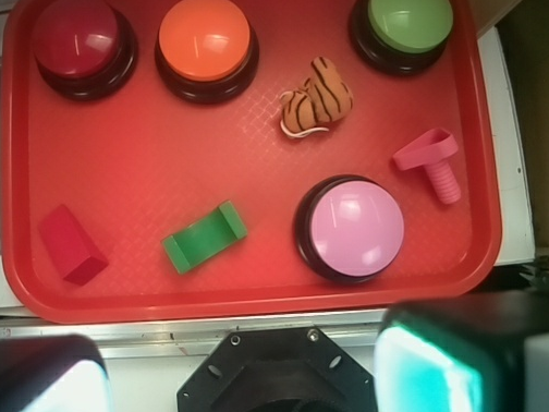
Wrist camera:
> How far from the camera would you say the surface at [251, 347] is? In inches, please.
10.9
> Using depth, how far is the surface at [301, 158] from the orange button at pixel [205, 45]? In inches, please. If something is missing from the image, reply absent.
4.8
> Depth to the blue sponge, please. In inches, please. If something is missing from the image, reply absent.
absent
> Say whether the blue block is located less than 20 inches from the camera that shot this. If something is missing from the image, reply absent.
absent
